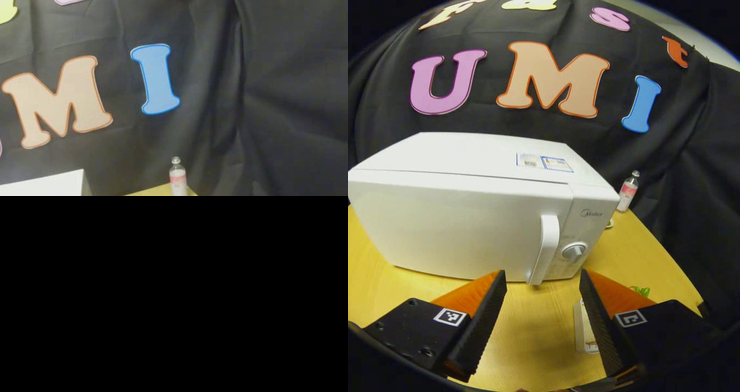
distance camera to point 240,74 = 0.924 metres
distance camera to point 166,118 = 0.850 metres
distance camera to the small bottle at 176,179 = 0.694 metres
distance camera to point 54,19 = 0.687 metres
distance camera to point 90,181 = 0.727 metres
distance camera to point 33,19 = 0.650 metres
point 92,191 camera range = 0.725 metres
